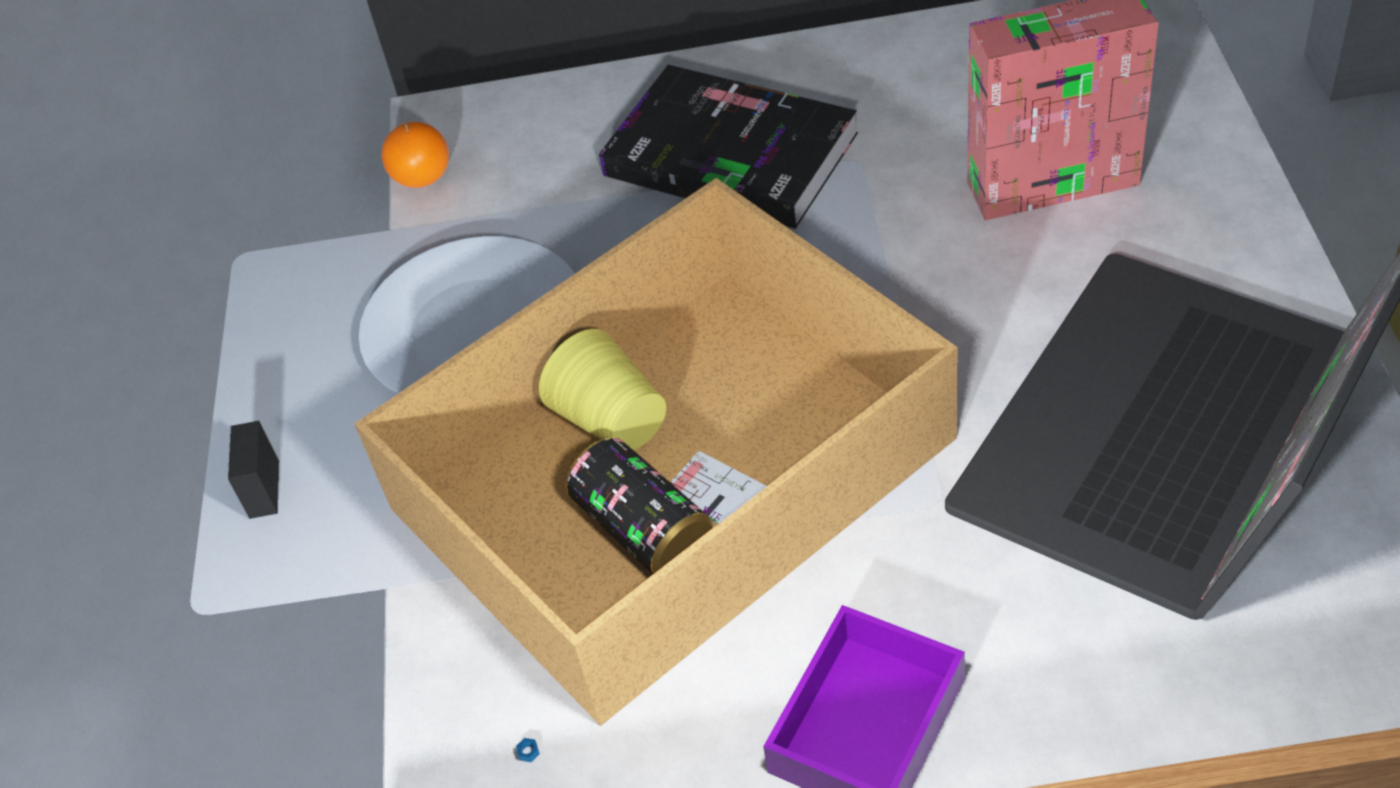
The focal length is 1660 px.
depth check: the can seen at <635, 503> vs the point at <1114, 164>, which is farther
The point at <1114, 164>.

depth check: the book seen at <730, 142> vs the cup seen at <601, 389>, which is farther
The book.

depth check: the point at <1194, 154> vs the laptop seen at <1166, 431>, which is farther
The point at <1194, 154>.

